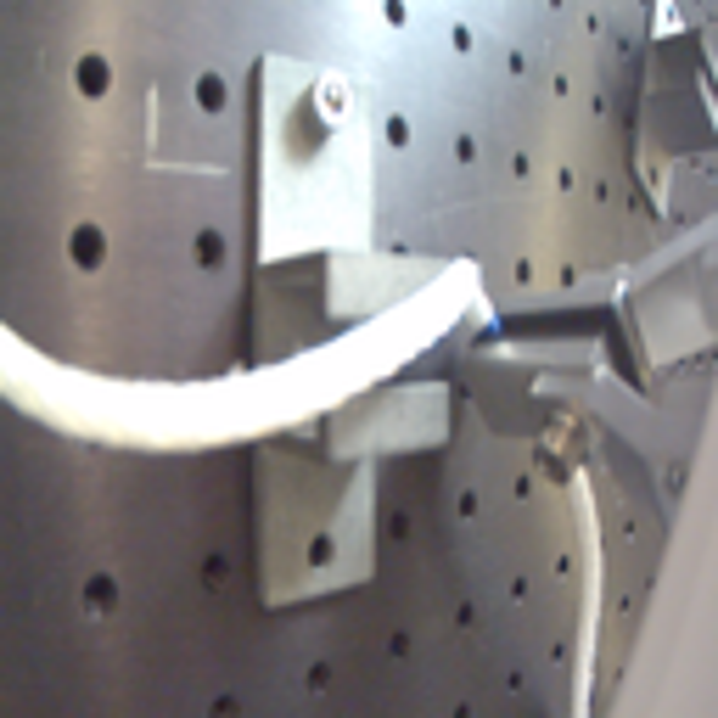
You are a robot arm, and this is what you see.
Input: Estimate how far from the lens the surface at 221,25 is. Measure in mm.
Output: Depth: 112 mm.
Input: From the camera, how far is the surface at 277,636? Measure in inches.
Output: I'd estimate 5 in.
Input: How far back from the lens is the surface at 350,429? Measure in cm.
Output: Close to 10 cm.
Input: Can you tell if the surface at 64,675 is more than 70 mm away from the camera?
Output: yes
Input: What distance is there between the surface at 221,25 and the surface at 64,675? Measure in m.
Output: Roughly 0.10 m in a straight line.
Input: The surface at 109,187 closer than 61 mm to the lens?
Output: no
